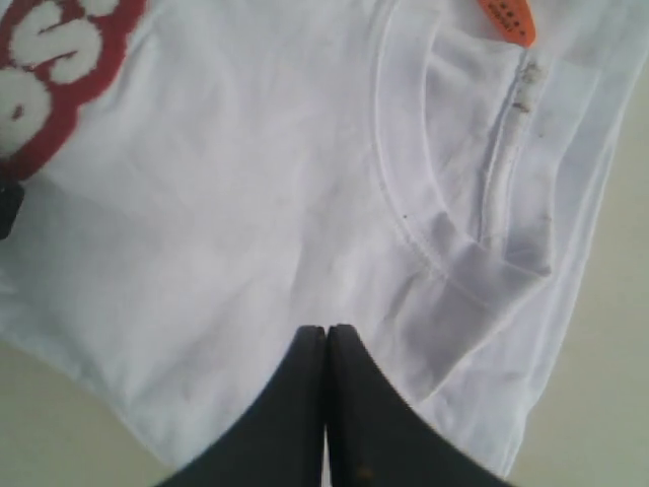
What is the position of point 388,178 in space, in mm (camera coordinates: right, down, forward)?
(29, -20, 215)

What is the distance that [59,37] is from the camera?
23.1 cm

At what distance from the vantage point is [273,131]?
222 mm

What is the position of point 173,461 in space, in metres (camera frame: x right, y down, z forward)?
(-0.067, 0.106, 0.226)

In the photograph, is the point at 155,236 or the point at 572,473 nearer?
the point at 572,473

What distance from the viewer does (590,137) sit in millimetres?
206

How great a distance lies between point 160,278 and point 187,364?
0.134ft

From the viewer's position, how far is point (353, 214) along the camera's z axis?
0.22 m

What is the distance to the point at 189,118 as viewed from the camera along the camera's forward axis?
0.22m

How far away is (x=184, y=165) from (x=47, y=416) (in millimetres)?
139

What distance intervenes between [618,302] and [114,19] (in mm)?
243

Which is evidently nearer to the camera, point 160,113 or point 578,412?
point 578,412

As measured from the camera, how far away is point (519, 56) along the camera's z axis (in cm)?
20.8

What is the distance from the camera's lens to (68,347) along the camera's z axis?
0.743 ft

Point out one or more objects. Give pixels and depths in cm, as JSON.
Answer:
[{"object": "cloth", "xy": [254, 203], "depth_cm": 22.5}]

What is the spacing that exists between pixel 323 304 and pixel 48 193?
0.14 metres

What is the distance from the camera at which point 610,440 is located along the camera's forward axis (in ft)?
0.62
